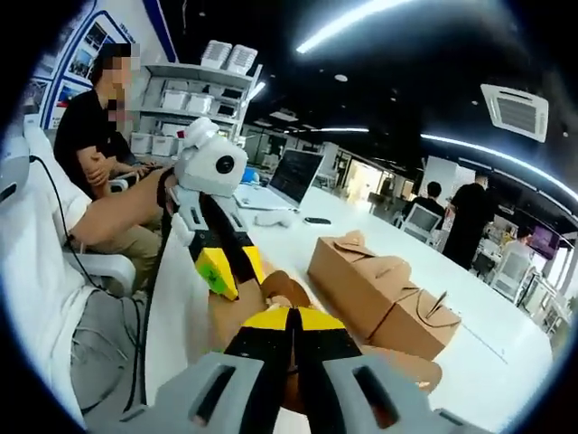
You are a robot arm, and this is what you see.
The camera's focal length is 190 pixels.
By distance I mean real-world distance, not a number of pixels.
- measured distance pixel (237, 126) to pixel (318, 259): 1960 millimetres
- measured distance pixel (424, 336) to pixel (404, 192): 5944 millimetres
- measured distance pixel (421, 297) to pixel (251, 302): 228 millimetres
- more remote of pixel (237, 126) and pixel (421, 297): Pixel (237, 126)
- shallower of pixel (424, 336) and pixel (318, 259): Pixel (424, 336)
